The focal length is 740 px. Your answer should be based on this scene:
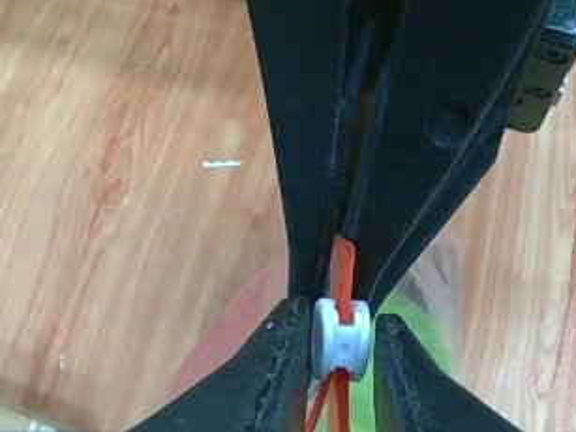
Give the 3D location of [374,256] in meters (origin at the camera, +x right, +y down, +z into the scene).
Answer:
(0.017, 0.008, 0.145)

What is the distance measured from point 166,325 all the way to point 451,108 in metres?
0.35

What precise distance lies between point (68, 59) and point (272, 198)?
195 millimetres

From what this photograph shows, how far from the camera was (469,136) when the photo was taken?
12.7cm

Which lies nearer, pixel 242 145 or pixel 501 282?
pixel 501 282

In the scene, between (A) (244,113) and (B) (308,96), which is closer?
(B) (308,96)

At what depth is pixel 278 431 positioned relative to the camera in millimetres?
89

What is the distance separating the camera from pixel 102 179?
49.6cm

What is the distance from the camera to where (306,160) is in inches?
5.48

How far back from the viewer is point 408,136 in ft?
0.42

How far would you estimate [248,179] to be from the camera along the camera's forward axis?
1.560 ft

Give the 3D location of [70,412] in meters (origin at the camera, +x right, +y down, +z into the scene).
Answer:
(-0.127, 0.115, 0.436)

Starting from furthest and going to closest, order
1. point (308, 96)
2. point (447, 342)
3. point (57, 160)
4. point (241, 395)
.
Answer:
point (57, 160) → point (447, 342) → point (308, 96) → point (241, 395)

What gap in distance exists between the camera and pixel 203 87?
511 millimetres

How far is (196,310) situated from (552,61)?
0.33 meters

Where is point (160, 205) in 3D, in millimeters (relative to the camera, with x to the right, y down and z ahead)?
(-81, -7, 480)

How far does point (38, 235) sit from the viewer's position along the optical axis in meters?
0.49

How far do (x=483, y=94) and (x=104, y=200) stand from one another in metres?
0.40

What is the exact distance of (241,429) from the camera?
8.4cm

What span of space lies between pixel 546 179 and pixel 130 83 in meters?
0.29

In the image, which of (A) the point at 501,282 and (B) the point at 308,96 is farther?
(A) the point at 501,282

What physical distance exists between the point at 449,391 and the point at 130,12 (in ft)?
1.65

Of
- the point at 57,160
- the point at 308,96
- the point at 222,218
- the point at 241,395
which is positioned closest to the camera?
the point at 241,395
